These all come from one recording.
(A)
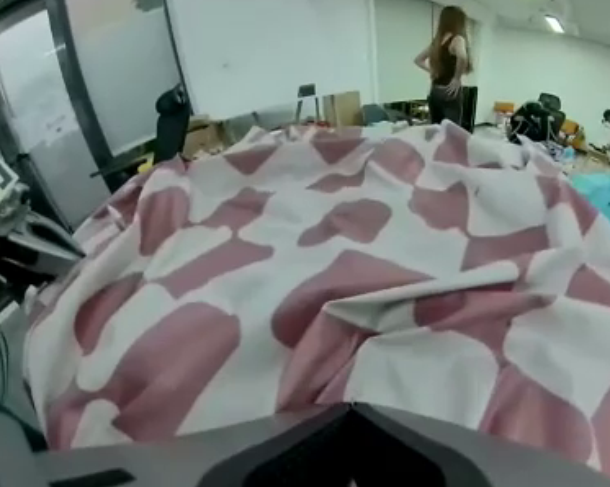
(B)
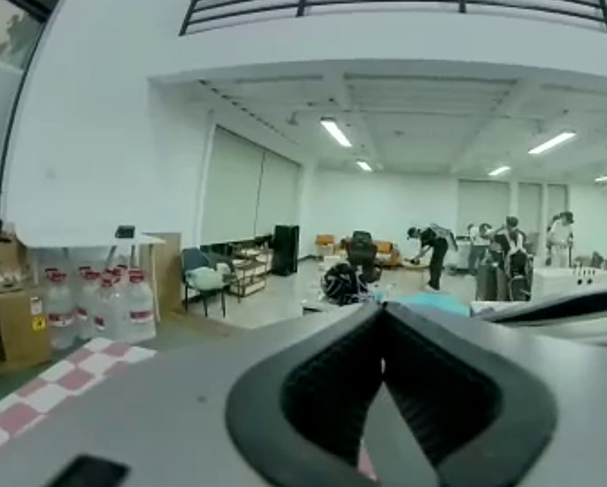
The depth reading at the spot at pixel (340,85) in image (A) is 2.9 m.
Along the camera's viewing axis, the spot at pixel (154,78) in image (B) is 2.6 m out.
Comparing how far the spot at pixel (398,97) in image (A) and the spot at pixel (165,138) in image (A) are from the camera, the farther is the spot at pixel (398,97) in image (A).
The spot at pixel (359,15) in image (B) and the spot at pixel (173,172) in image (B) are 2.8 m apart.
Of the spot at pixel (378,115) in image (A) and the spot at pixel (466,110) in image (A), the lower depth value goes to the spot at pixel (378,115) in image (A).
